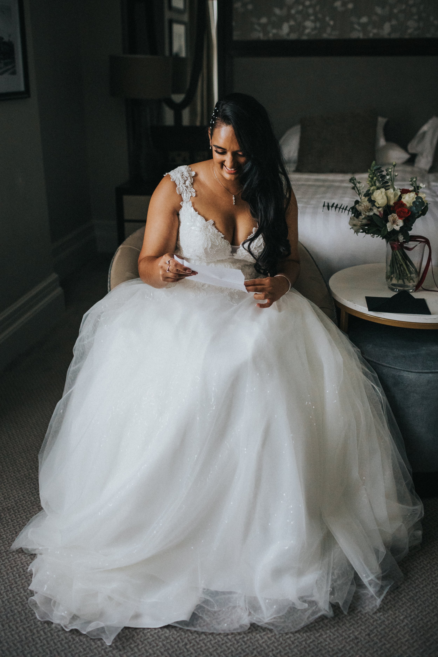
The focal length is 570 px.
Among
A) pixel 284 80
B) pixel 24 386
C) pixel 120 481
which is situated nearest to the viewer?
pixel 120 481

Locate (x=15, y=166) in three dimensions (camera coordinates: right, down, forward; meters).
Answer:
(-1.07, -0.85, 2.96)

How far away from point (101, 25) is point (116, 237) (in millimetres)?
1633

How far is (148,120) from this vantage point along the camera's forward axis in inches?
177

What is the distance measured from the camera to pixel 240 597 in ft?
4.93

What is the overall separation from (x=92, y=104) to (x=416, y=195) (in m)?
3.34

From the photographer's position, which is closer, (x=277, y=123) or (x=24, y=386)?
(x=24, y=386)

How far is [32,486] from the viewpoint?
6.74 ft

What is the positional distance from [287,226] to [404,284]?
0.56 meters

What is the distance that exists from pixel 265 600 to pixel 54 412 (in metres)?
0.88

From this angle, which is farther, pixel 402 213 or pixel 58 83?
pixel 58 83

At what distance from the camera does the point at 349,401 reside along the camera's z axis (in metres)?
1.64

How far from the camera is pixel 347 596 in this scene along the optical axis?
154 cm

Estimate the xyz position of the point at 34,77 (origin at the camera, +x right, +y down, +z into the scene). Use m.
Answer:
(-1.01, -1.37, 3.09)

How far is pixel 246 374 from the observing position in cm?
154

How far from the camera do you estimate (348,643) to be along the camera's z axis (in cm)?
144

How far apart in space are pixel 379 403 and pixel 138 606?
909mm

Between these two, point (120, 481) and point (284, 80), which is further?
point (284, 80)

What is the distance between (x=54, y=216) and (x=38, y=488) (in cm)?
261

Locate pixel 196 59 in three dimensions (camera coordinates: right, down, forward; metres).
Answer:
(-0.18, -2.13, 4.47)

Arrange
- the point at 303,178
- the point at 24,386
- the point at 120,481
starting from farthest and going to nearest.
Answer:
the point at 303,178
the point at 24,386
the point at 120,481

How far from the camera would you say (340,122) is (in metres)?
4.04

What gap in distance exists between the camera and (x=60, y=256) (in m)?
4.27
